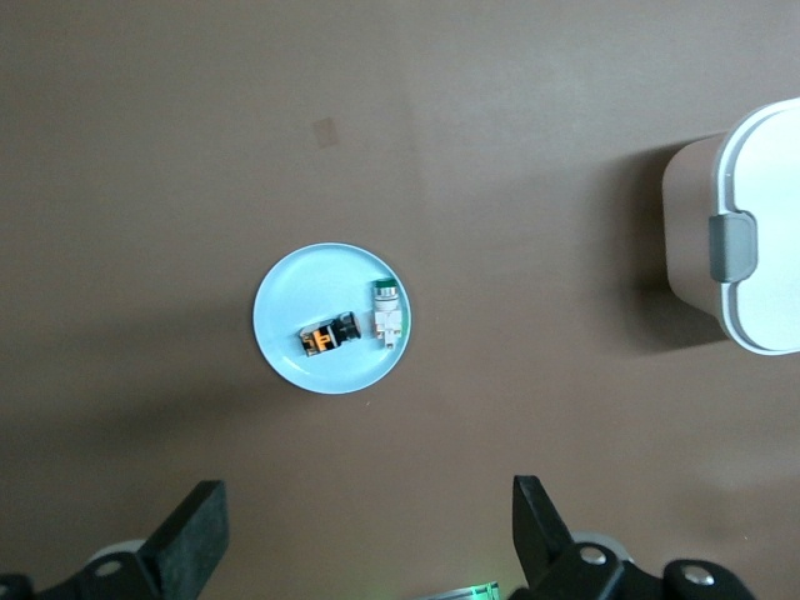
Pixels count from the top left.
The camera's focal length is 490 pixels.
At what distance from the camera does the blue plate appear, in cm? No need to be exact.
58 cm.
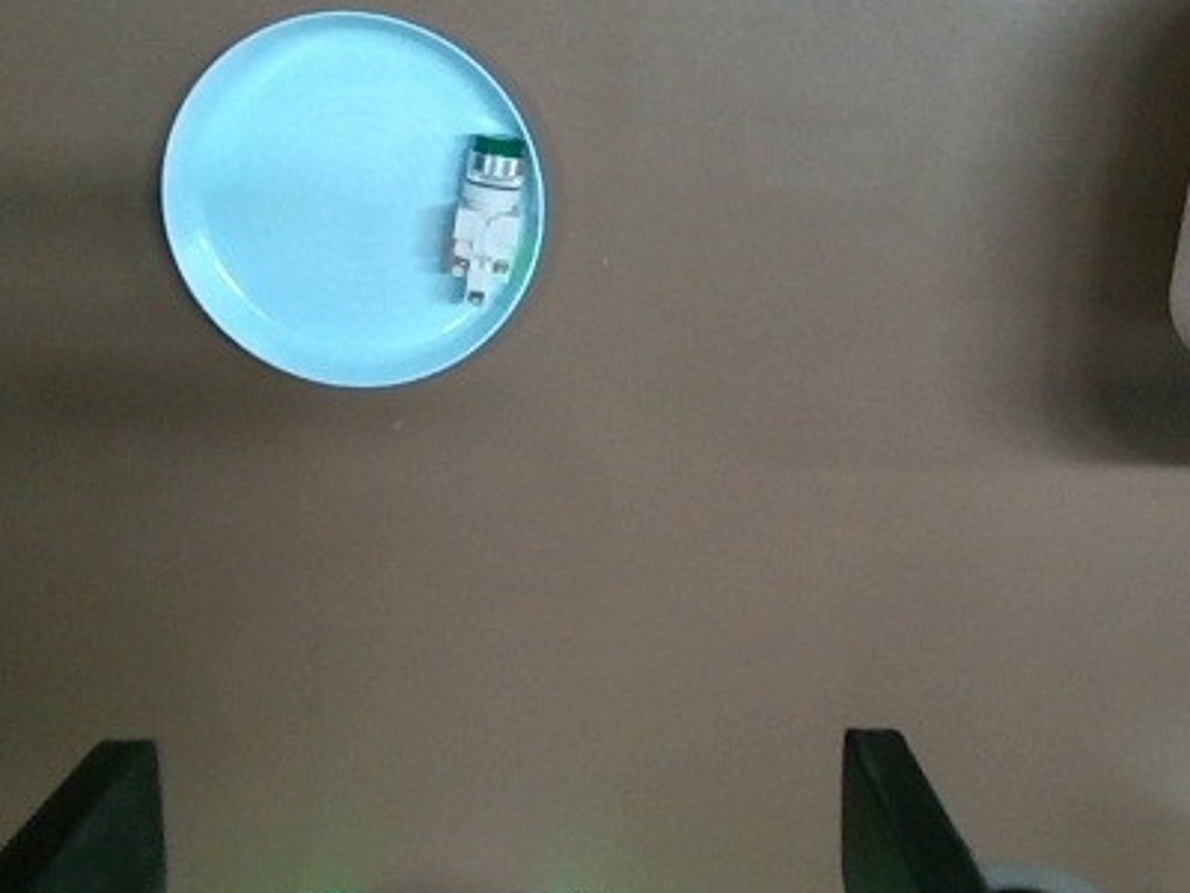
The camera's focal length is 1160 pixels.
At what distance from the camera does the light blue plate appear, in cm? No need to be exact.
57 cm.
